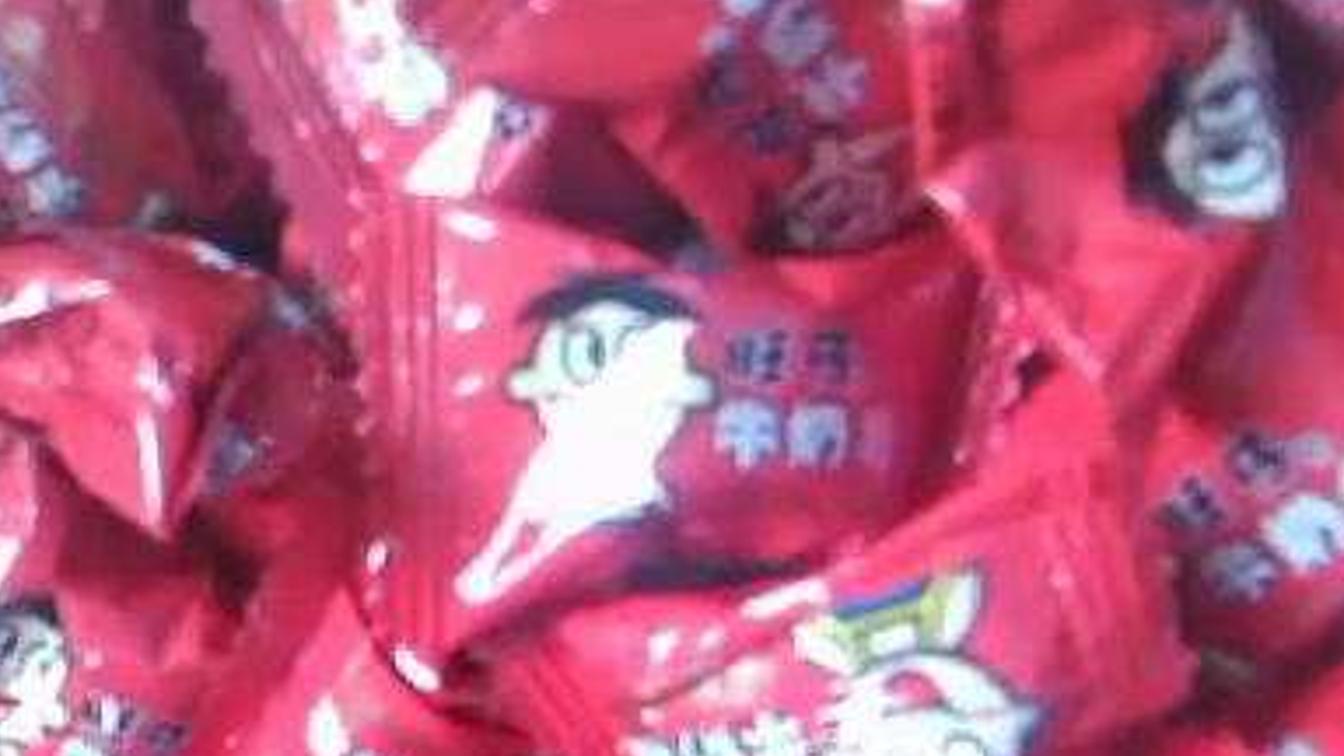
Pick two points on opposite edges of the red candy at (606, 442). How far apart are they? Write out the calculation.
Real size ≈ 3.6 cm
Opposite edges: (372, 427), (937, 465)
Size in pixels = √((937 − 372)² + (465 − 427)²) = 566 px
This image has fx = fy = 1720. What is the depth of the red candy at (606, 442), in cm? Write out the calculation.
Distance = focal length × real size / size in pixels = 1720 × 3.6 / 566 = 10.9 cm
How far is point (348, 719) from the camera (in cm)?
11.9
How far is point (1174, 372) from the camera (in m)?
0.098
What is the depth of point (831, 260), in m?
0.106
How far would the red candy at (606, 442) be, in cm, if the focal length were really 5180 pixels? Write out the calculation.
Distance = focal length × real size / size in pixels = 5180 × 3.6 / 566 = 32.9 cm
